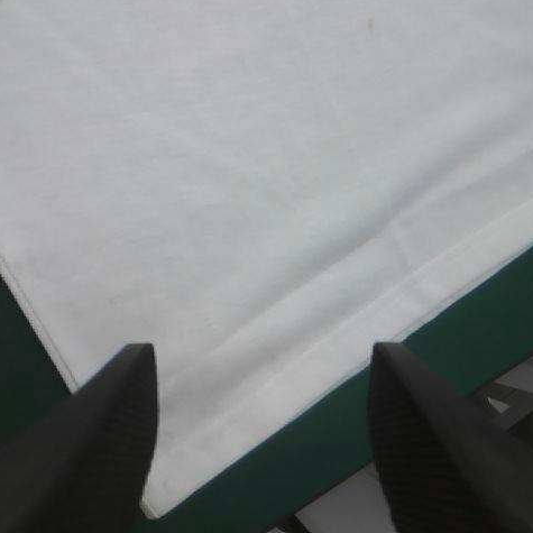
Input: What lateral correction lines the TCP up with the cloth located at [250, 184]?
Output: Left 6 millimeters
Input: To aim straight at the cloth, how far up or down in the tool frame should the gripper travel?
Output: Up 5 millimeters
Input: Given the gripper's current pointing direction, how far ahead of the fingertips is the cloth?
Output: Roughly 141 millimeters
